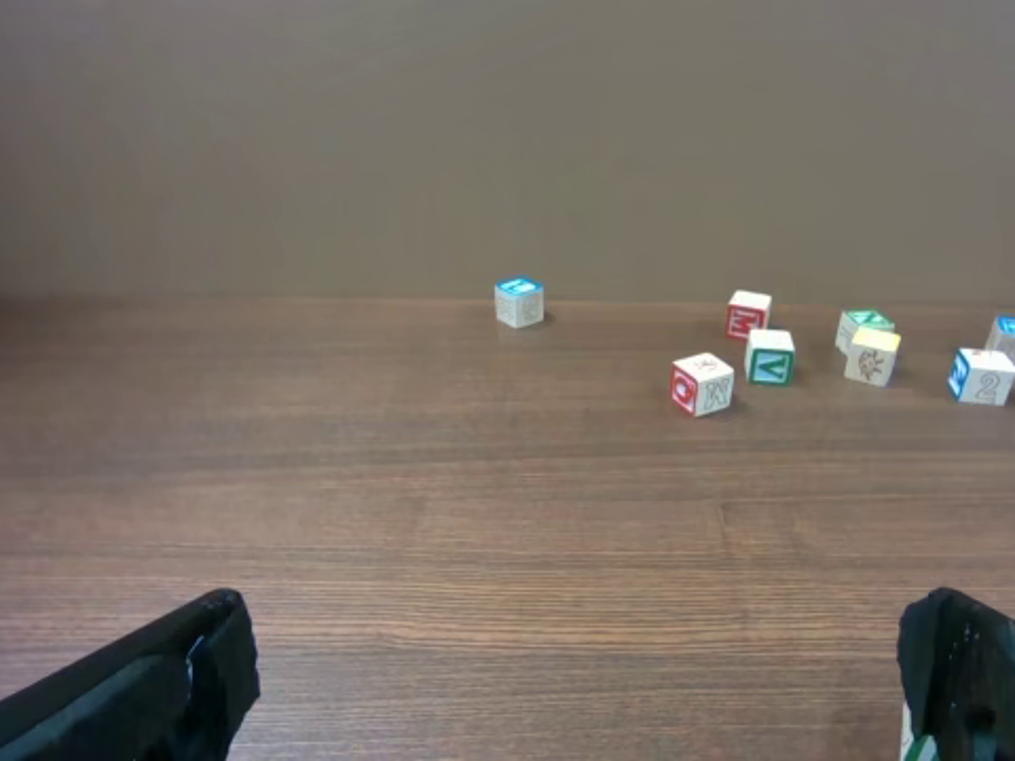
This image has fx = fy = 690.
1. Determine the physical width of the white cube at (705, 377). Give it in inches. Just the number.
1.6
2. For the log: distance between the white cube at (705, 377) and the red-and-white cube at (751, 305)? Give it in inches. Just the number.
4.9
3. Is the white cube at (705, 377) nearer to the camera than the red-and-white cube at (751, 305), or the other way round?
white cube
